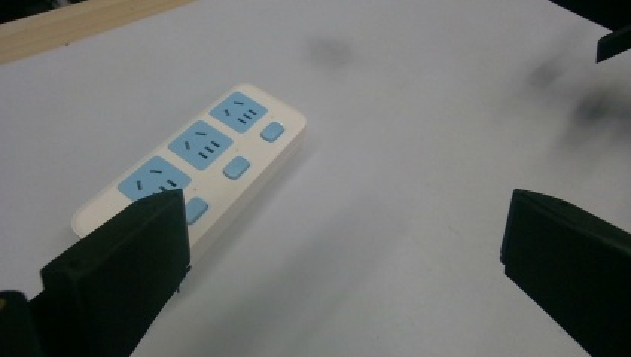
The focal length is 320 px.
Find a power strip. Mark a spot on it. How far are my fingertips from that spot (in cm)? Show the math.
Where the fingertips would meet: pixel (344, 197), depth ≈ 11.2 cm
Power strip: pixel (218, 159), depth ≈ 22.6 cm
Forward = object depth - fingertip depth = 22.6 - 11.2 = 11.4 cm
Right of the fingertips ≈ -7.8 cm
Down from the fingertips ≈ -1.9 cm
Distance = √(forward² + right² + down²) = √(11.4² + (-7.8)² + (-1.9)²) = 13.9 cm
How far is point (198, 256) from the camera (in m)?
0.21
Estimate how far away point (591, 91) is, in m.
0.39
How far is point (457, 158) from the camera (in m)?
0.30
